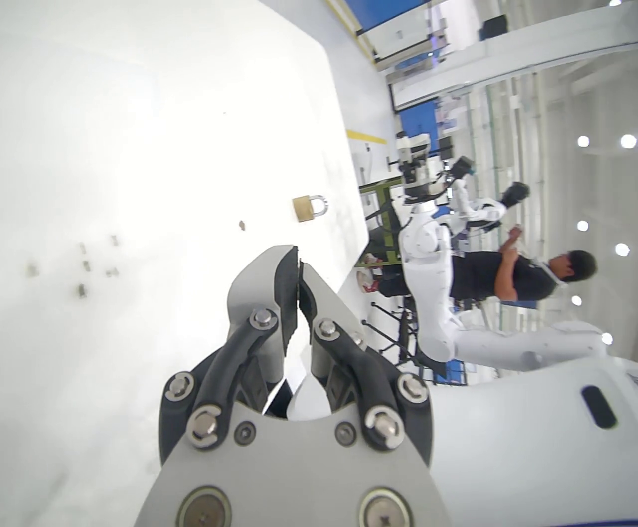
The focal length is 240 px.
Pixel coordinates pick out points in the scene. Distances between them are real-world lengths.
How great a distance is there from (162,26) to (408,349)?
9.808ft

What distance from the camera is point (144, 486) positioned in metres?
0.186

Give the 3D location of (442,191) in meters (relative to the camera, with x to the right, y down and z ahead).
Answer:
(0.311, -0.165, 0.517)

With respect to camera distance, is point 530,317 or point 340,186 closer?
point 340,186

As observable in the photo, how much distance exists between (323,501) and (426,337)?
67.8 cm

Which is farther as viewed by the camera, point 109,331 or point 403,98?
point 403,98

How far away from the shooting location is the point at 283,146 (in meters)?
0.427

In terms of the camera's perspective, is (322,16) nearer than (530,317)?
Yes

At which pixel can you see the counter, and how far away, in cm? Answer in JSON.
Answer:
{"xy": [150, 124], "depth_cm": 22.2}

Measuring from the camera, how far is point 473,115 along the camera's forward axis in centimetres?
434.3

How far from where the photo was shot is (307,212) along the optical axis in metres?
0.432

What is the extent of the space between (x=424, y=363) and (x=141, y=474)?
280.1cm

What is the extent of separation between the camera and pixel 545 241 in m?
4.251

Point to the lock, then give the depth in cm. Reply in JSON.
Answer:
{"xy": [310, 206], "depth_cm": 42.7}

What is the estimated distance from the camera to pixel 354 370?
0.241 ft

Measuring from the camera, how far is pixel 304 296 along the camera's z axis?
0.108 meters

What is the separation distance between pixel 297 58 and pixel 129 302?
1.901 ft

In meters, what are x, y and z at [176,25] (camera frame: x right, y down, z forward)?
(-0.144, -0.277, 0.250)

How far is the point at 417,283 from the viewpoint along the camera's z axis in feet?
1.983
